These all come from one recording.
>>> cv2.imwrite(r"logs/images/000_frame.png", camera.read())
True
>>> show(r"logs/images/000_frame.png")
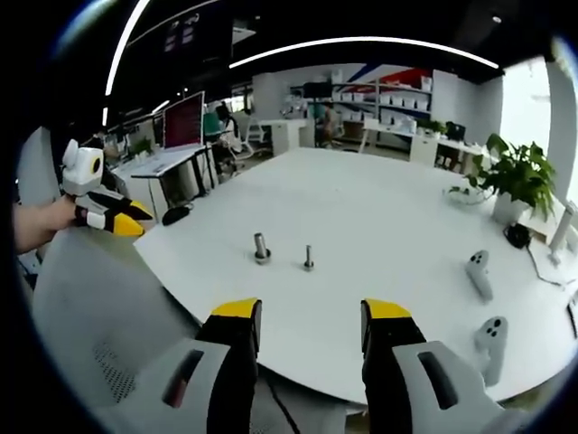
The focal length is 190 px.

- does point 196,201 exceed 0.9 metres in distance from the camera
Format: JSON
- {"estimate": false}
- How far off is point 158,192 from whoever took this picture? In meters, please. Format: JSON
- {"estimate_m": 1.74}
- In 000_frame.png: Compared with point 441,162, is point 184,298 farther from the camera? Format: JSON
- {"estimate": false}
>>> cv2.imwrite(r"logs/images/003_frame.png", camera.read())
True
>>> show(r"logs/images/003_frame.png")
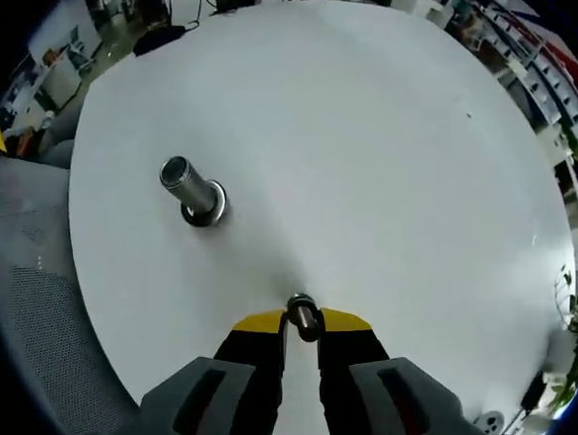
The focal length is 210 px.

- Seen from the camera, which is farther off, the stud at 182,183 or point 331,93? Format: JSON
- {"estimate": "point 331,93"}
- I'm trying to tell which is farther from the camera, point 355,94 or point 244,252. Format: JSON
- {"estimate": "point 355,94"}
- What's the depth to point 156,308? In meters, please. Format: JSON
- {"estimate_m": 0.14}
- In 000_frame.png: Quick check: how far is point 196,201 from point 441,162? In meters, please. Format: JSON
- {"estimate_m": 4.15}
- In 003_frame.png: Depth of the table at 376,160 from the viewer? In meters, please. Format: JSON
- {"estimate_m": 0.18}
